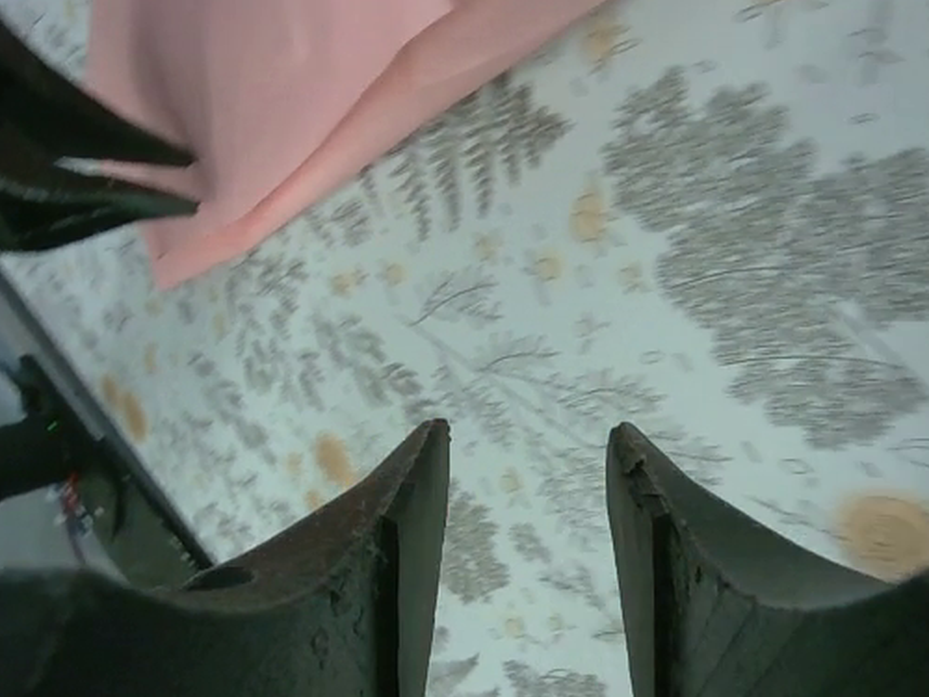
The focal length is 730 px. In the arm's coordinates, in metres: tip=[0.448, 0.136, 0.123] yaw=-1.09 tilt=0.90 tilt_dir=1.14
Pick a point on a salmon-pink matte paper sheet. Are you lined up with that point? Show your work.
Salmon-pink matte paper sheet: at (285, 39)
Going straight down, the gripper lands at: (736, 347)
Gap right in the image ≈ -0.219 m
Gap up in the image ≈ 0.119 m
Image right, in the arm's axes = (cos(yaw), sin(yaw)) = (cos(-1.09), sin(-1.09)) = (0.462, -0.887)
Image up, in the arm's axes = (-sin(yaw), cos(yaw)) = (0.887, 0.462)
Move = gap right * image right + gap up * image up = -0.219 * (0.462, -0.887) + 0.119 * (0.887, 0.462) = (0.004, 0.249) m
Target = tip + move = (0.448, 0.136) + (0.004, 0.249) = (0.452, 0.385) m
Distance to move = sqrt(0.004^2 + 0.249^2) = 0.249 m
Lined up (within 0.02 m)? 0.249 >= 0.02, so no
